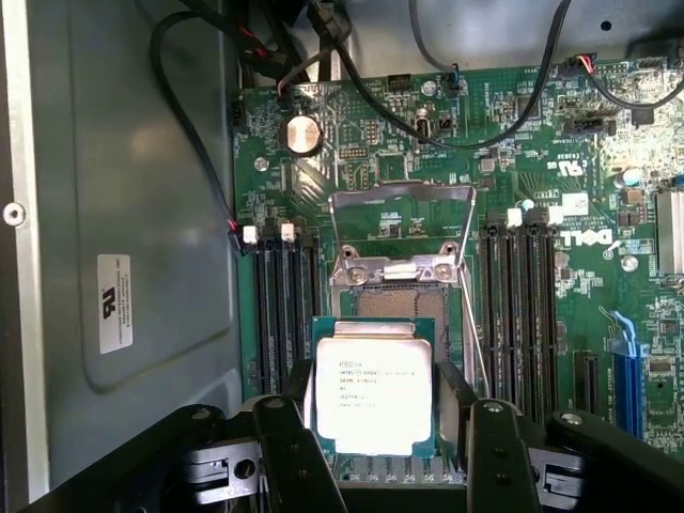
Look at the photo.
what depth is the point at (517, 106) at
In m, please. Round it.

0.22 meters.

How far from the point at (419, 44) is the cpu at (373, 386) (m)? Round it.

0.19 meters.

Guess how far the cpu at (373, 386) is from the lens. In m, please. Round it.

0.14 meters.

